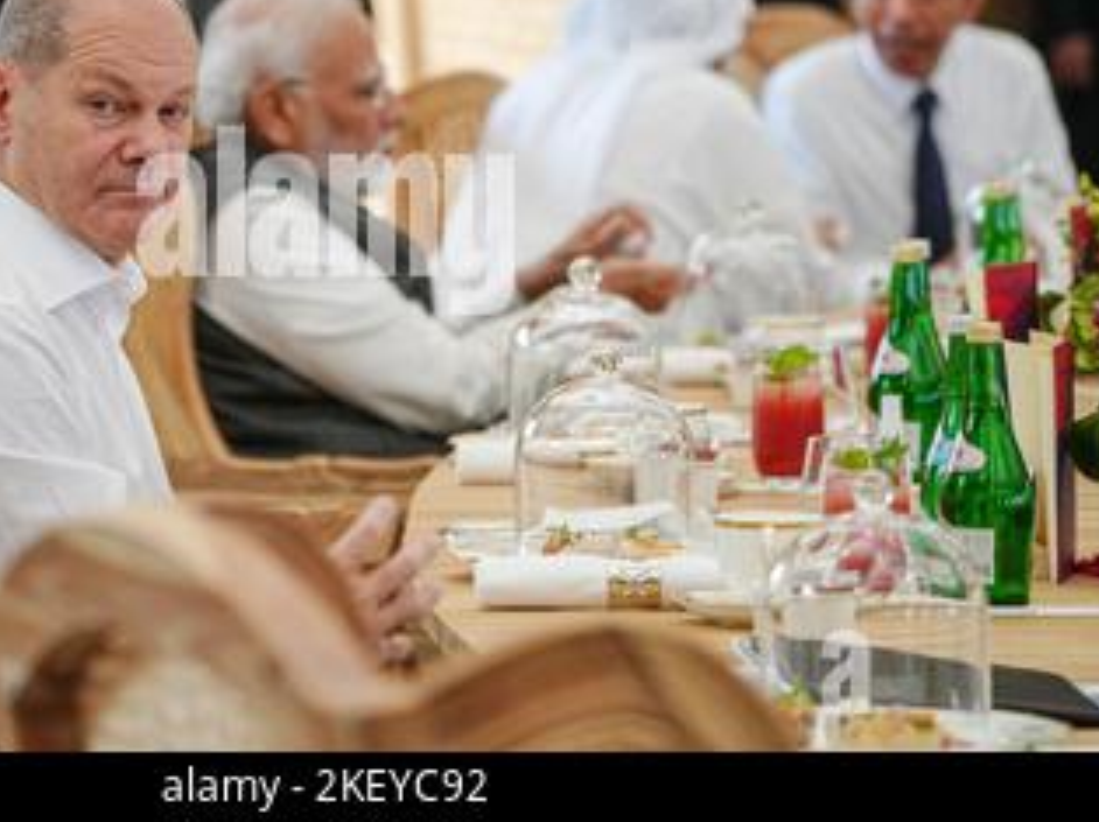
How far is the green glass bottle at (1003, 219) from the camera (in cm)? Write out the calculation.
Edges: (993, 183), (1006, 264)
True span ≈ 11.4 cm
Span in pixels = √((1006 - 993)² + (264 - 183)²) = 82 px
Focal length ≈ 4940 px
Distance = focal length × true span / span in pixels = 4940 × 11.4 / 82 = 686.8 cm
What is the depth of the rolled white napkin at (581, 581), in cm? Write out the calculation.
Edges: (472, 583), (720, 581)
True span ≈ 22.1 cm
Span in pixels = √((720 - 472)² + (583 - 581)²) = 248 px
Distance = focal length × true span / span in pixels = 4940 × 22.1 / 248 = 440.2 cm
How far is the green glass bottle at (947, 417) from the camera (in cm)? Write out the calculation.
Edges: (967, 316), (927, 514)
True span ≈ 18.9 cm
Span in pixels = √((967 - 927)² + (514 - 316)²) = 202 px
Distance = focal length × true span / span in pixels = 4940 × 18.9 / 202 = 462.2 cm
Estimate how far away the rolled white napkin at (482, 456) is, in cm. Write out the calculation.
Edges: (449, 456), (515, 456)
True span ≈ 7.5 cm
Span in pixels = 515 - 449 = 66 px
Distance = focal length × true span / span in pixels = 4940 × 7.5 / 66 = 561.4 cm
